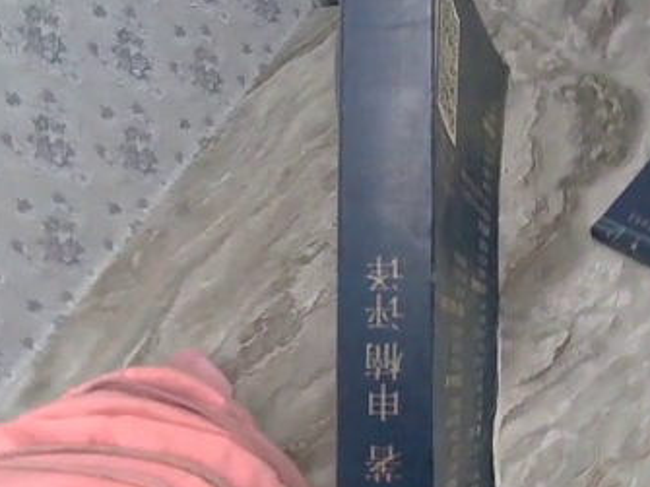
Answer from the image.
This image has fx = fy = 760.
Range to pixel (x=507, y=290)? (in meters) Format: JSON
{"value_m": 0.459}
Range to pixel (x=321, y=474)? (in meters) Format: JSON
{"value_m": 0.423}
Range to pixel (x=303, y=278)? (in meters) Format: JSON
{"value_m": 0.551}
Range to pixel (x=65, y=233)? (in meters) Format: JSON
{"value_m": 0.698}
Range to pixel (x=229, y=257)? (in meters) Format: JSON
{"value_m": 0.607}
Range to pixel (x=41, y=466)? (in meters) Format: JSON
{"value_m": 0.374}
